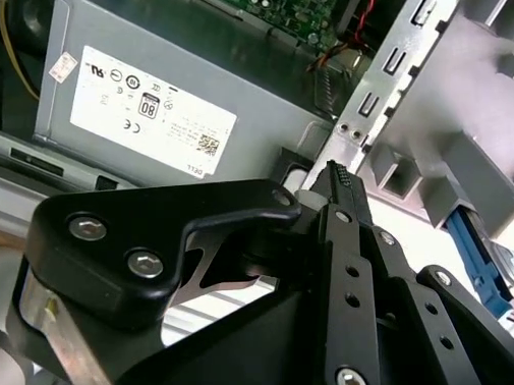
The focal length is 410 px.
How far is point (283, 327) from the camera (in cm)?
8.1
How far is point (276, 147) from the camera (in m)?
0.213
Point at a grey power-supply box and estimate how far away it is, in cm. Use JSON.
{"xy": [166, 91], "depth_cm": 19.9}
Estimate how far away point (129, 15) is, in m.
0.190
